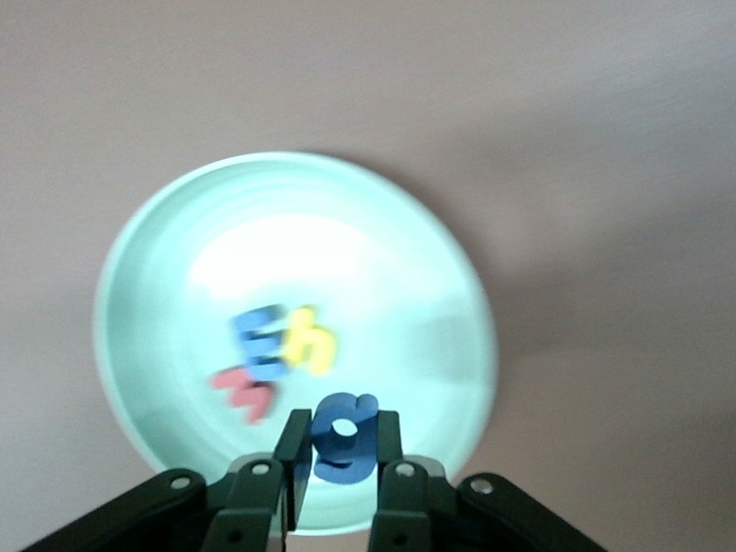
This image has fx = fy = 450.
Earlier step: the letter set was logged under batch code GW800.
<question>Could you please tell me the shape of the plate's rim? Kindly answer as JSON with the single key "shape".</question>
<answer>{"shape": "round"}</answer>
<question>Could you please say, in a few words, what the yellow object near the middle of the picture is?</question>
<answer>A yellow letter h</answer>
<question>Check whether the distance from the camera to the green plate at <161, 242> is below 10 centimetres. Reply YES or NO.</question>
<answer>NO</answer>
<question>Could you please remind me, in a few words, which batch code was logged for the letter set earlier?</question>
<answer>Batch code GW800</answer>
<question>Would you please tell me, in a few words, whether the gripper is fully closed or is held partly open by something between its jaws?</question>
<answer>Partly open, holding an object</answer>
